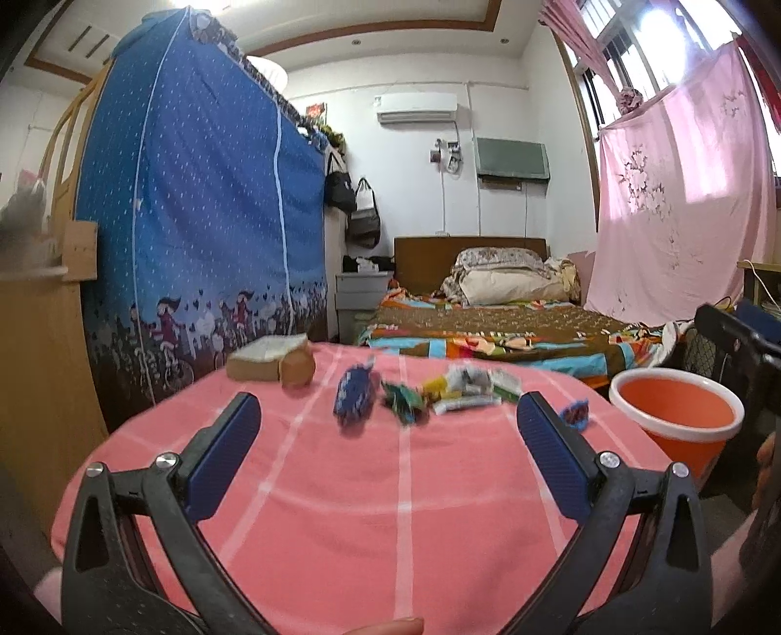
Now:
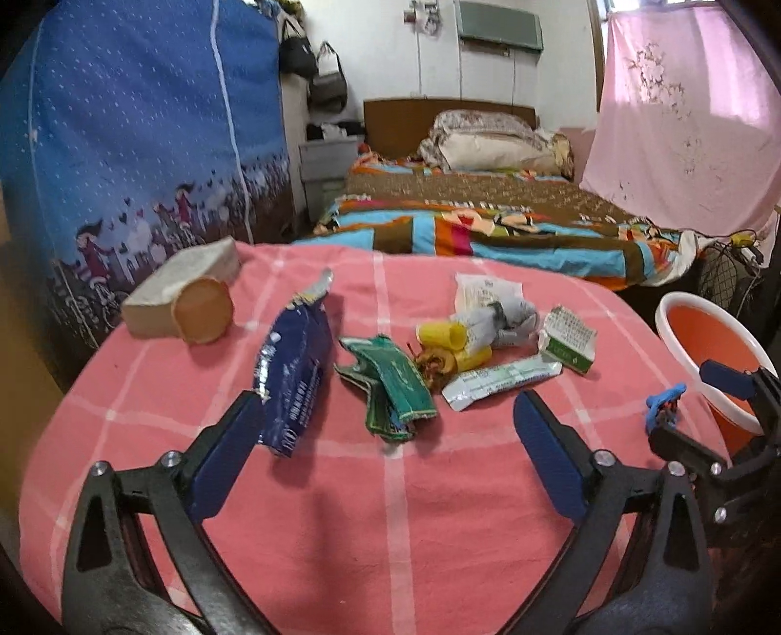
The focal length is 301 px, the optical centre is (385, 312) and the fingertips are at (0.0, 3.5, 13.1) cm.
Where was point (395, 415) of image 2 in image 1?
[409, 411]
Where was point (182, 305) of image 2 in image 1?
[287, 360]
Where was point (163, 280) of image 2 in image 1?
[261, 349]
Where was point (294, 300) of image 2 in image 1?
[357, 365]
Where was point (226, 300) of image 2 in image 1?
[312, 364]
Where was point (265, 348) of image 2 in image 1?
[344, 380]
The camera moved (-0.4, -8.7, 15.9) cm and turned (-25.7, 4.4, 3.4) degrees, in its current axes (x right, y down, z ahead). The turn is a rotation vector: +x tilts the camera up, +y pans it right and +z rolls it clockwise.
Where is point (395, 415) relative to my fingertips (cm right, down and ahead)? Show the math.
In image 1: (409, 411)
Lens distortion: small
Corrected for the turn = (409, 411) rotated by (25.7, -4.4, -3.4) degrees = (387, 271)
Parallax in y = 271 - 415 = -144 px
Pixels from centre = 271 - 312 = -41 px
Depth = (focal length × move down - pixels from centre × move ahead) / parallax = (301 × (-8.7) - (-41) × 15.9) / (-144) = (-2618.7 - (-651.9)) / (-144) = -1966.8 / (-144) = 13.7 cm
Right of the camera ≈ 0.5 cm
Down from the camera ≈ 4.9 cm
Offset = (right, down, depth) - fingertips = (0.5, 4.9, 13.7) - (0.0, 3.5, 13.1) = (0.5, 1.4, 0.6) cm
Would the fingertips close on that exact spot? maybe
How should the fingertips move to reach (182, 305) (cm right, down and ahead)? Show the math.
In image 1: (287, 360)
Lens distortion: too large to triangulate
Depth ≈ 18.4 cm
Right of the camera ≈ -14.8 cm
Down from the camera ≈ -0.5 cm
Offset = (right, down, depth) - fingertips = (-14.8, -0.5, 18.4) - (0.0, 3.5, 13.1) = (-14.8, -4.0, 5.3) cm
Would the fingertips close on that exact spot? no
